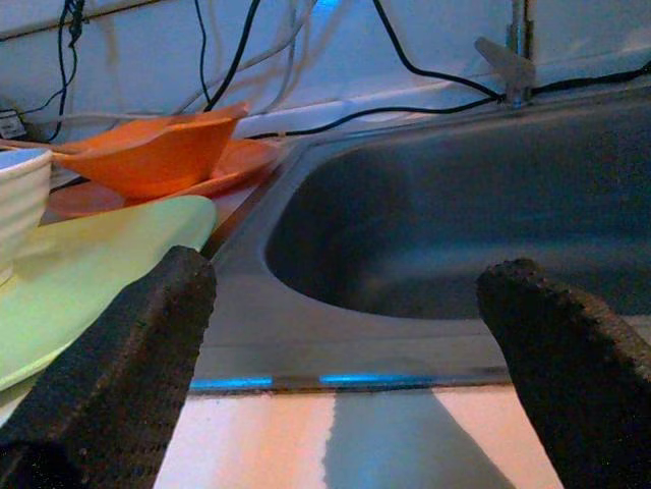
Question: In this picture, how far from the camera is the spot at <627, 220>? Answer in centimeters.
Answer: 41.5cm

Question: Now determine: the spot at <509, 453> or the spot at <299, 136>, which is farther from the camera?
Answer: the spot at <299, 136>

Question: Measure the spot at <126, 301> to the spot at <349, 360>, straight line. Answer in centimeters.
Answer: 7.5cm

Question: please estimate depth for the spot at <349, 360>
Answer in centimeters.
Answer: 12.8cm

